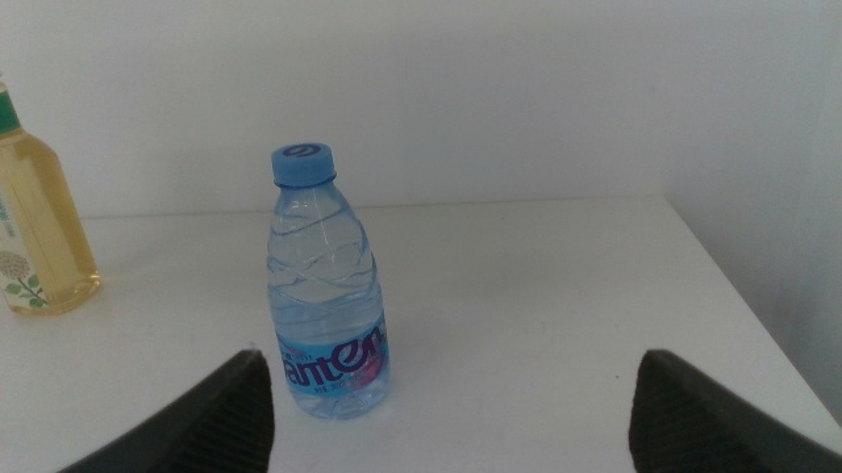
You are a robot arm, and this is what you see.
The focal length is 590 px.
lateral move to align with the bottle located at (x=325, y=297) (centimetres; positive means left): +5.8
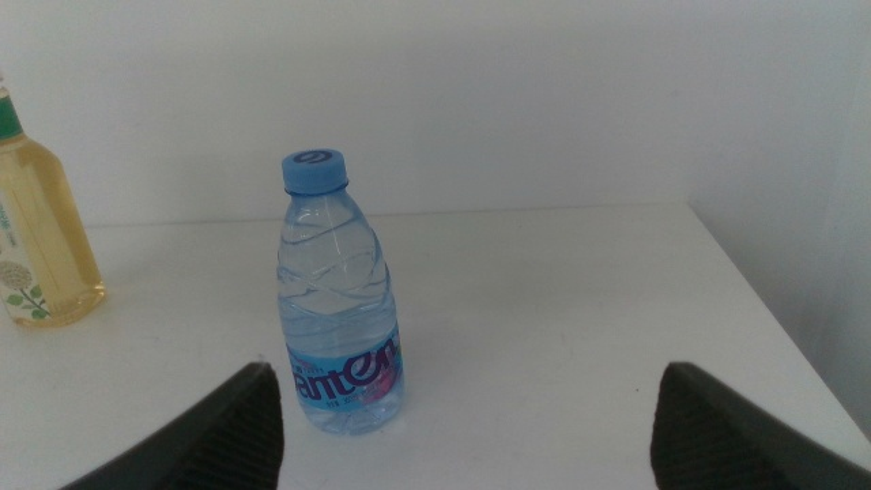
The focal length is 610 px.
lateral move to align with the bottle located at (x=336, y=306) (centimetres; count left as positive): +5.8
